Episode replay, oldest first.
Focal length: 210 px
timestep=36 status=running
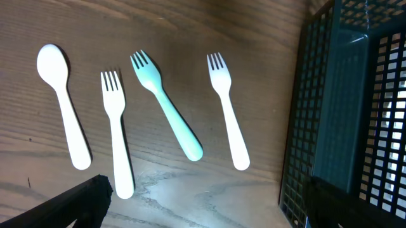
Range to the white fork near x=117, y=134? 0.262m
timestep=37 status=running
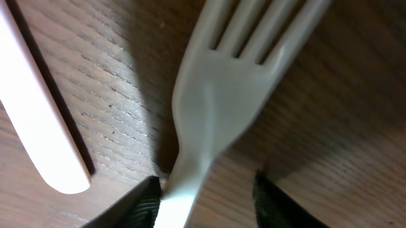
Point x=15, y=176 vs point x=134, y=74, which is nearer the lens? point x=134, y=74
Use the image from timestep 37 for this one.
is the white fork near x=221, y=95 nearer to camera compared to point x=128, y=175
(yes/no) yes
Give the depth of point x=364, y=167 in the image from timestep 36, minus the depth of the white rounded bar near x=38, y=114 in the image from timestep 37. 0.202m
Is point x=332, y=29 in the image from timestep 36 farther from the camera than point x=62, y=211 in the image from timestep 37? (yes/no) yes
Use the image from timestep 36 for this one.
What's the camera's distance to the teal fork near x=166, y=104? 0.267m
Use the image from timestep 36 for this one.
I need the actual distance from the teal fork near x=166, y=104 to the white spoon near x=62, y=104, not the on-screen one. 0.129m
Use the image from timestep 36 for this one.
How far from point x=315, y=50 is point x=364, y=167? 0.176m
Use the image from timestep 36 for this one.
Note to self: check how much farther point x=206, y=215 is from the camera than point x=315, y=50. 0.040m
